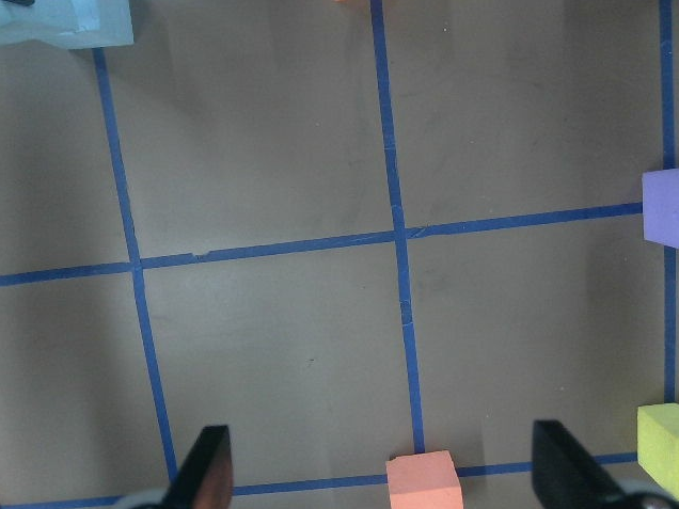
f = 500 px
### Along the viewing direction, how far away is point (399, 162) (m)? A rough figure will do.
0.43 m.

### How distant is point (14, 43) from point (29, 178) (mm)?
117 mm.

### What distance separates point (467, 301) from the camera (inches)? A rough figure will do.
18 in.

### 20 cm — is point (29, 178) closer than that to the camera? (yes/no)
No.

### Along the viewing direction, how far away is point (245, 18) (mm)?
420 mm.

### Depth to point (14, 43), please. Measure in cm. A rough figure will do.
43 cm.

